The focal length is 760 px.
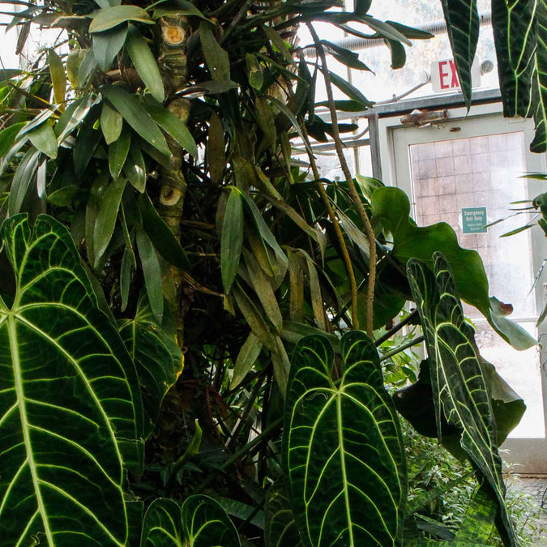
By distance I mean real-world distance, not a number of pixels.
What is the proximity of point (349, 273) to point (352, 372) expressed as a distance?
267mm

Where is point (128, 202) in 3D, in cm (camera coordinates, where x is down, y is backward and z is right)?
(-9, -100, -19)

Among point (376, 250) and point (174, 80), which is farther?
point (376, 250)

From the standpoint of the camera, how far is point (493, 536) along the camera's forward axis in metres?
1.54

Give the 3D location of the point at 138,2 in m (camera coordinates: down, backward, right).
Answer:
(-0.39, -1.11, -0.19)

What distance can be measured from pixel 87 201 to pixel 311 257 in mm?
357

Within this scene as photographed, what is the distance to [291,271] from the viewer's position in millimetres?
1110

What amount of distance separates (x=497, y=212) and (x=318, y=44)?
153 inches

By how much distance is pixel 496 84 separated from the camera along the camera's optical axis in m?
4.71

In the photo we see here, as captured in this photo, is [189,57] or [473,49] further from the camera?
[189,57]

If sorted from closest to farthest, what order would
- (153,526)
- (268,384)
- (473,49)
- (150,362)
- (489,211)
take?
(473,49) → (153,526) → (150,362) → (268,384) → (489,211)

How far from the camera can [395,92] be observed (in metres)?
4.99

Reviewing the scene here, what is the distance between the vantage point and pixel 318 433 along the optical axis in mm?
869

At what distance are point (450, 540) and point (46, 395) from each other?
104 cm

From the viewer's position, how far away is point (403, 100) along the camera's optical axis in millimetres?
4847

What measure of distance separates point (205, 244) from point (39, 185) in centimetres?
32

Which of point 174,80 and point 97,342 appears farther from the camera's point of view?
point 174,80

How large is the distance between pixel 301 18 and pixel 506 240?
4.03 m

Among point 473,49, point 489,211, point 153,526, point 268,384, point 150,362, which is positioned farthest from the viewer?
point 489,211

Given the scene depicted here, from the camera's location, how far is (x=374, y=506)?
86cm

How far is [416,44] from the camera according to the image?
185 inches

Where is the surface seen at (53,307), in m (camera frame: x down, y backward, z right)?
(0.03, -0.71, -0.21)

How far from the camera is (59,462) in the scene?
2.22 ft
